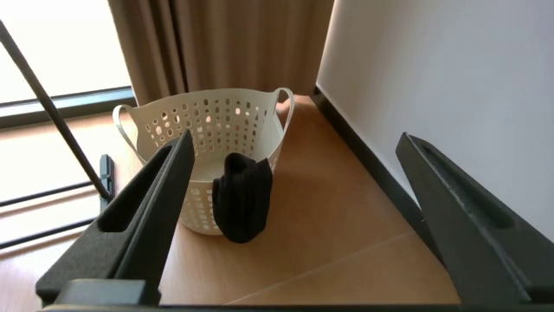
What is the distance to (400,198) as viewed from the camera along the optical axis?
951 millimetres

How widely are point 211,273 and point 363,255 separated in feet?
1.453

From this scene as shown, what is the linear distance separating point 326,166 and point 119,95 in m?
1.007

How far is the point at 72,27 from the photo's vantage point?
1.099m

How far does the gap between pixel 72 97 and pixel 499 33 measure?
1553mm

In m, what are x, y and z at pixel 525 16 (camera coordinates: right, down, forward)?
(0.497, -0.277, 0.551)

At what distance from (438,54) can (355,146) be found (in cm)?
47.7

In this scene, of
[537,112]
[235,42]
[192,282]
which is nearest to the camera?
[537,112]

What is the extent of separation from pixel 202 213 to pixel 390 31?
79.1 cm

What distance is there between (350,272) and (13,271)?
3.140 feet

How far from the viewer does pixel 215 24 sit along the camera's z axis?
3.254 feet

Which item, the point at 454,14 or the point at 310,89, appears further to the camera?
the point at 310,89

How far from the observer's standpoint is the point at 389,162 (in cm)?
101.3

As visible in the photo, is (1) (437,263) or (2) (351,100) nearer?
(1) (437,263)

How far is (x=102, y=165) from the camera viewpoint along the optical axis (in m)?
1.013

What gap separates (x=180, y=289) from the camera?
74.7cm

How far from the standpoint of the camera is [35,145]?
114.7cm

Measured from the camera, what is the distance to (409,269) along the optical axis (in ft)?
2.589

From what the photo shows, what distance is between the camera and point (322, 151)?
1150 mm

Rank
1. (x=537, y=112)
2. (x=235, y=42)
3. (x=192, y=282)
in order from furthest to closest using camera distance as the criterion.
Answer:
1. (x=235, y=42)
2. (x=192, y=282)
3. (x=537, y=112)

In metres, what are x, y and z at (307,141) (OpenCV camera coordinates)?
(0.133, -0.061, 1.191)

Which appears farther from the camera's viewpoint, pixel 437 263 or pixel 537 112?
pixel 437 263

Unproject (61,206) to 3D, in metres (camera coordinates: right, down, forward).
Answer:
(-0.737, 0.173, 0.940)
